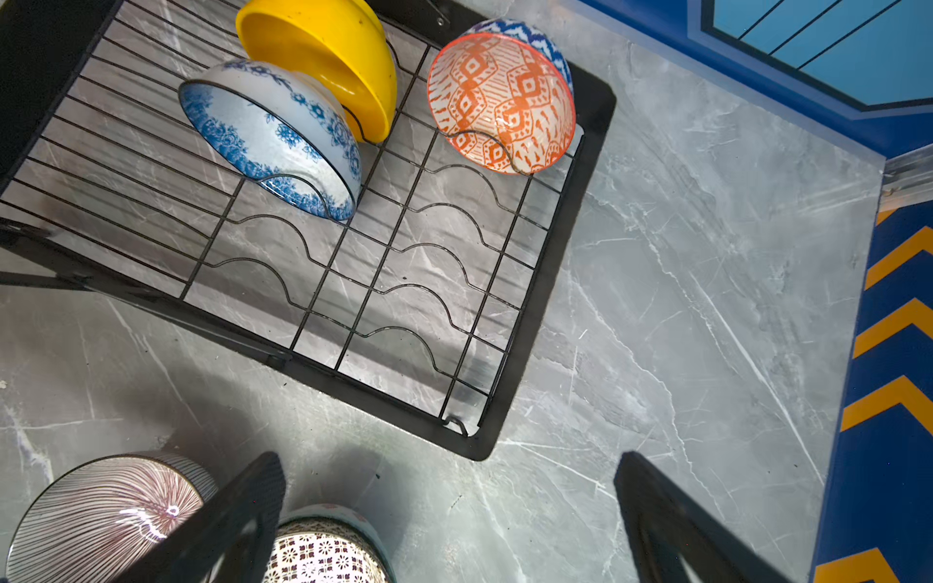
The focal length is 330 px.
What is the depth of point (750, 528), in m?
0.307
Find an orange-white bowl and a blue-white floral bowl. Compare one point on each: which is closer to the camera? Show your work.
Orange-white bowl: pixel (499, 96), depth: about 28.6 cm
Blue-white floral bowl: pixel (267, 136), depth: about 25.9 cm
Depths: 25.9 < 28.6
Closer to the camera: blue-white floral bowl
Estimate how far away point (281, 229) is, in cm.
28.5
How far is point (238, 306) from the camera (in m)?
0.276
